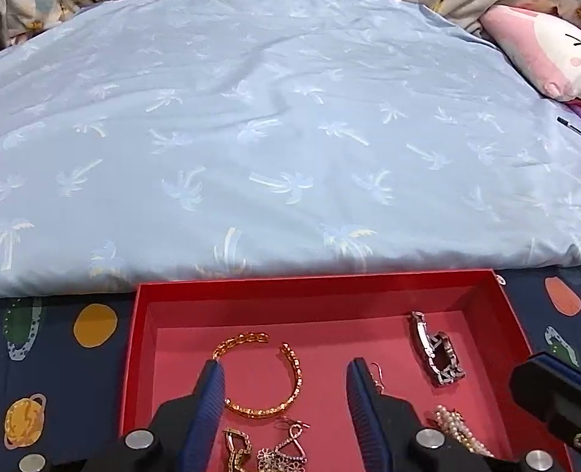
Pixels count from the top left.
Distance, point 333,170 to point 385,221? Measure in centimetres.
Roughly 7.1 centimetres
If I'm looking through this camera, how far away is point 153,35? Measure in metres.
Roughly 0.581 metres
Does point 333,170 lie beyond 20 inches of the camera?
No
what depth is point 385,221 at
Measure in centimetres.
Roughly 28.7 centimetres
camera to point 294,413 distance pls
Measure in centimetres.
Roughly 21.0 centimetres
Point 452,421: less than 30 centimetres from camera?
Yes
